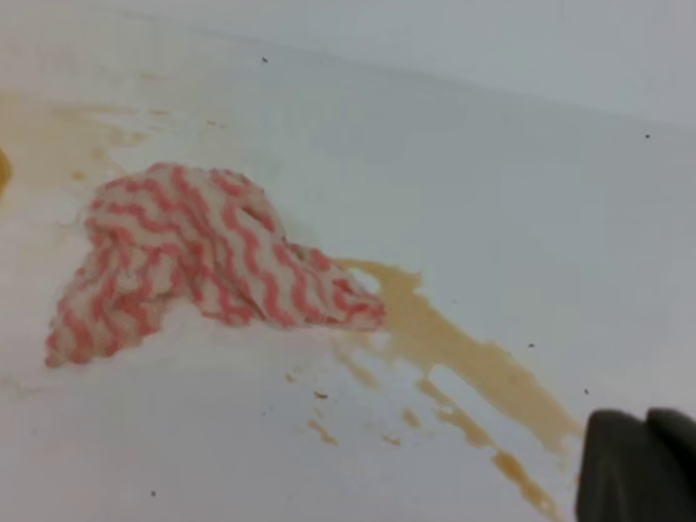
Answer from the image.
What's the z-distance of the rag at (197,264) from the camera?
35.0 cm
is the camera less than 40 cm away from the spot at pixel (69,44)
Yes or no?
No
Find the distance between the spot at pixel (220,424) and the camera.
30.3 cm
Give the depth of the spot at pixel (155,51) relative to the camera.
53.6 cm
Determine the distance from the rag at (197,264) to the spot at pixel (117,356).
5.7 cm
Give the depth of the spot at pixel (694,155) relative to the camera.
61.3 cm
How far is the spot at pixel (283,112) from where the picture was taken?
51.5 cm
